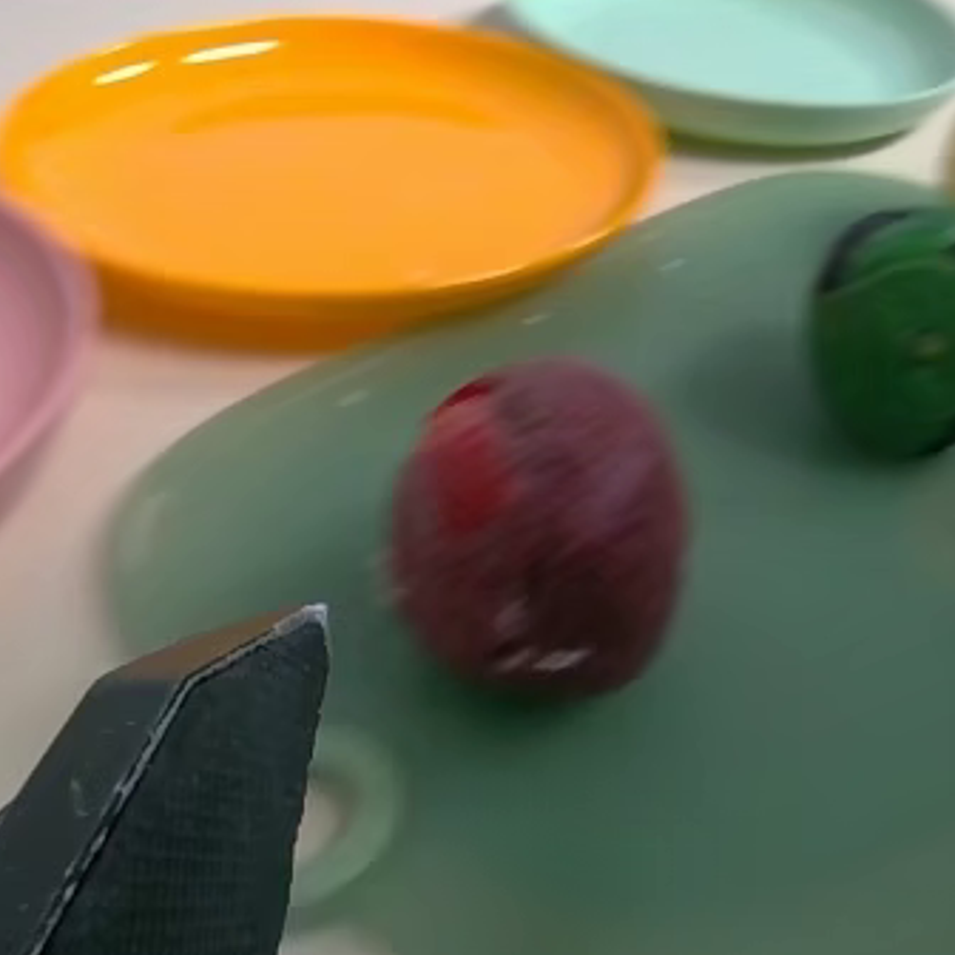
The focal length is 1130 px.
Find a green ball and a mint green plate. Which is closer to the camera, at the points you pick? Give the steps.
Green ball: pixel (933, 308), depth ≈ 24.3 cm
Mint green plate: pixel (825, 38), depth ≈ 49.9 cm
Compare the depths: 24.3 < 49.9
Closer to the camera: green ball
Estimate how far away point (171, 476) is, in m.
0.25
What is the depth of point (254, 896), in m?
0.08
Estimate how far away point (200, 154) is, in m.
0.36
